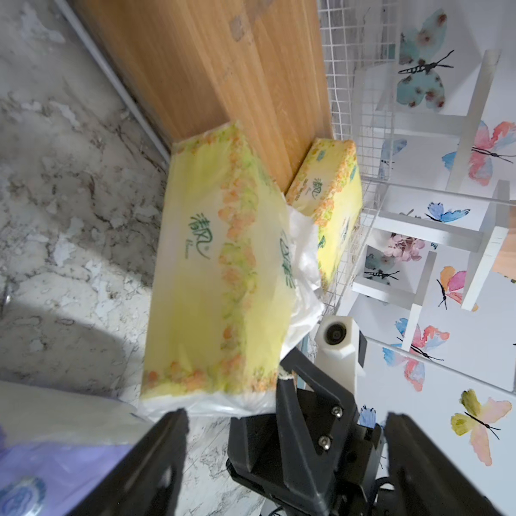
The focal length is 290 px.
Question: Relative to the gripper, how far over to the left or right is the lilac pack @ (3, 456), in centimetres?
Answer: left 8.6

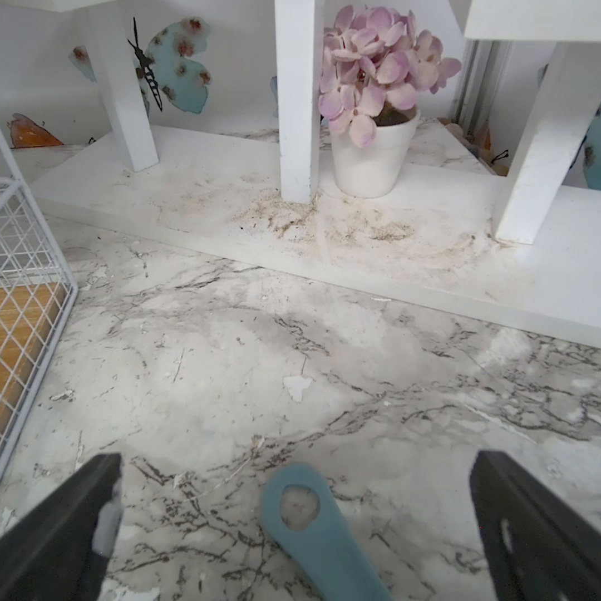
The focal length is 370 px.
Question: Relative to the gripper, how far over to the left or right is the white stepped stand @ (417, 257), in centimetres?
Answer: right 8.6

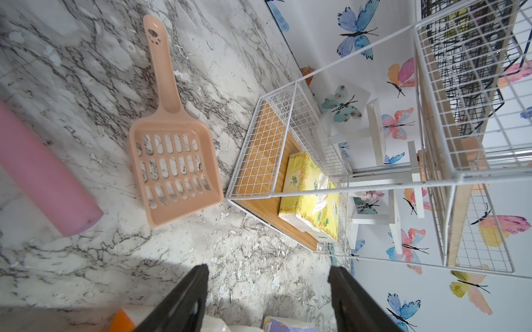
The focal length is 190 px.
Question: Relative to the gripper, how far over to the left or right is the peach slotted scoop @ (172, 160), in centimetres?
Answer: left 10.7

